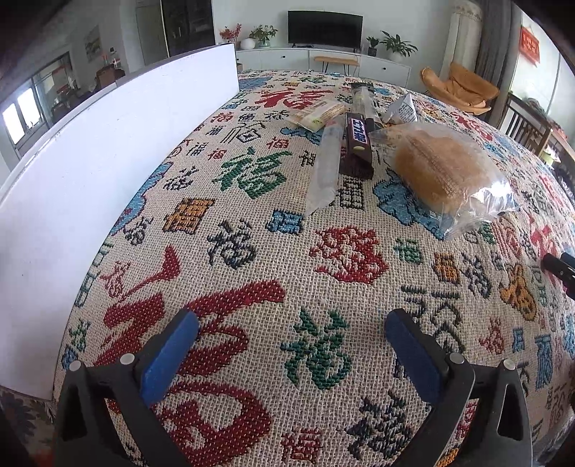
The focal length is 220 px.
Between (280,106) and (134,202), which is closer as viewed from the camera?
(134,202)

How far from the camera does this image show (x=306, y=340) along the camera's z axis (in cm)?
10.5

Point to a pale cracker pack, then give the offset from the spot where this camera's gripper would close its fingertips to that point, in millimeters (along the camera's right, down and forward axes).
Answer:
[318, 114], offset (32, -185, 86)

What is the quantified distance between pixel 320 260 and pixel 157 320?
105 mm

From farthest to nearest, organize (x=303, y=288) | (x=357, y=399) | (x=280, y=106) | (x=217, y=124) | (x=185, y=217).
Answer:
(x=280, y=106), (x=217, y=124), (x=185, y=217), (x=303, y=288), (x=357, y=399)

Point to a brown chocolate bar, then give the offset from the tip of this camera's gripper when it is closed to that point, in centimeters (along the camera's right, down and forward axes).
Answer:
[357, 142], offset (5.9, -12.8, 4.4)

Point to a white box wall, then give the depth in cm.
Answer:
(107, 172), 12.7 cm

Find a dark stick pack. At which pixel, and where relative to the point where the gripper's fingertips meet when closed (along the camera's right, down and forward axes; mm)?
(363, 96), offset (106, -253, 124)

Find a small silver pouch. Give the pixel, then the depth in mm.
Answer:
[402, 111], 224 mm

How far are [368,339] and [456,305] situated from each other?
6.7 centimetres

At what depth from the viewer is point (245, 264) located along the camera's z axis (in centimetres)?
12.9

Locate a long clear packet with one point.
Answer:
(325, 168)

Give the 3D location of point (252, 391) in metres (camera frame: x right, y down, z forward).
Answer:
(-0.019, 0.070, 0.090)

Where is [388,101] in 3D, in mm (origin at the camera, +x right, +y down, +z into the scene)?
(177, -264, 310)

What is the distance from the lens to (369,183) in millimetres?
172

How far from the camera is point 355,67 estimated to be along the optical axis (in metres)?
1.827

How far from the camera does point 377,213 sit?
15.2cm

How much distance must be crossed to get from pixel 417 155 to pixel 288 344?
0.522 ft

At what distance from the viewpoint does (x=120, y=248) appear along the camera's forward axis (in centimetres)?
13.6

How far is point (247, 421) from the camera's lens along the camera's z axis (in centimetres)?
8.1

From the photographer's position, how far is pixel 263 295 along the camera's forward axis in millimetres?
118

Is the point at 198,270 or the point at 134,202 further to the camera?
the point at 134,202
